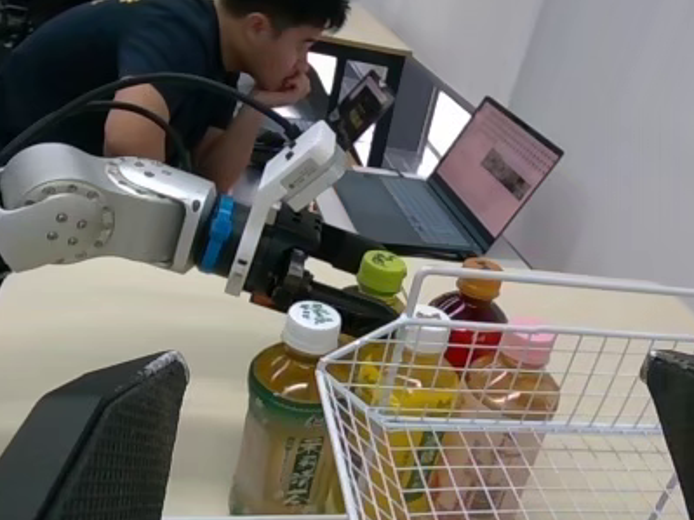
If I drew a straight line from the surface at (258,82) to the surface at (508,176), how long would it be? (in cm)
42.5 cm.
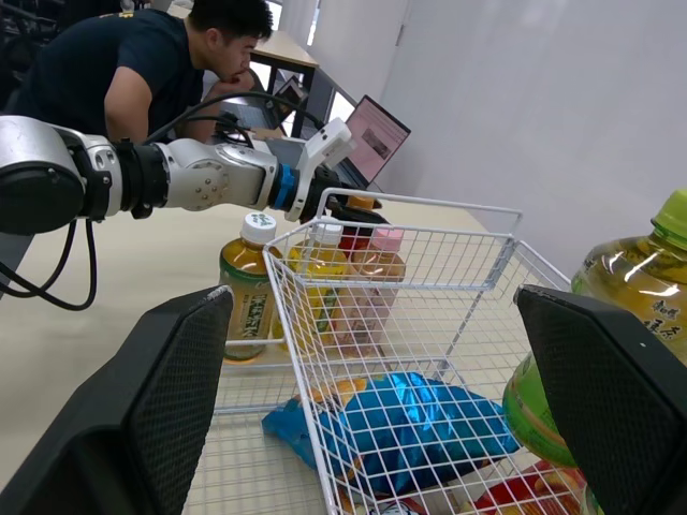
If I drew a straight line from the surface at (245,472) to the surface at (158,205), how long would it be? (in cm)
22.7 cm.
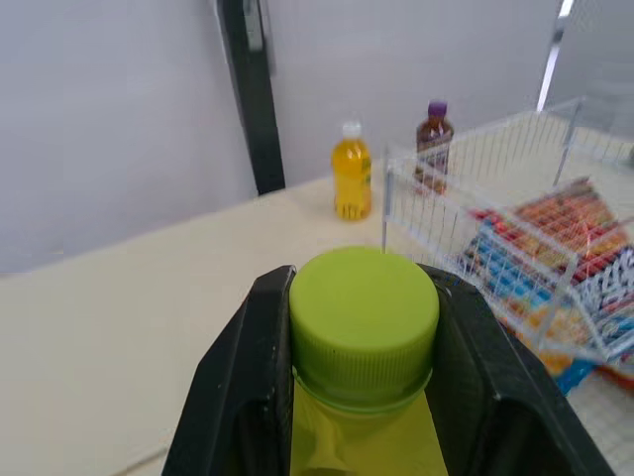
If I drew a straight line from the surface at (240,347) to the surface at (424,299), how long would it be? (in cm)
3.6 cm.
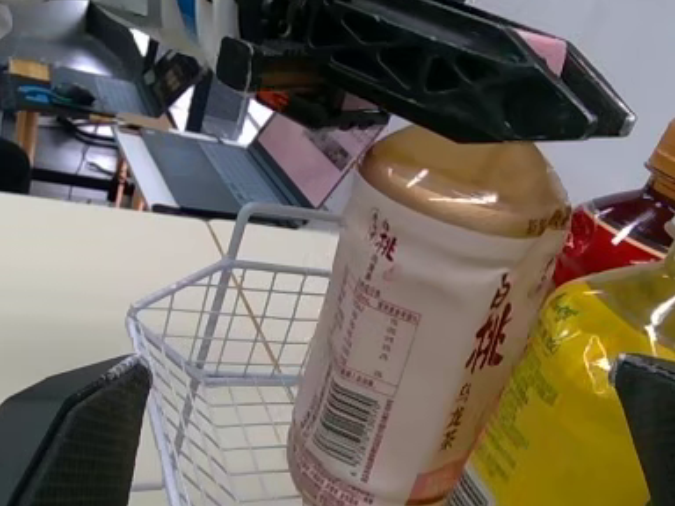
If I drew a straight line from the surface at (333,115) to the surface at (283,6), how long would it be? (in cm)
3.2 cm.
